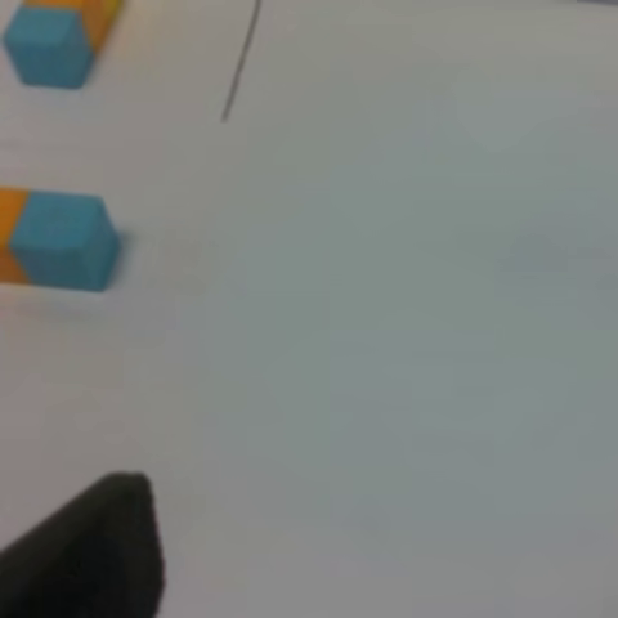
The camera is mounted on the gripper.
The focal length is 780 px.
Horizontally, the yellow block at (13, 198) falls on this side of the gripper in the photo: left
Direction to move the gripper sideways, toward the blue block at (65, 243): left.
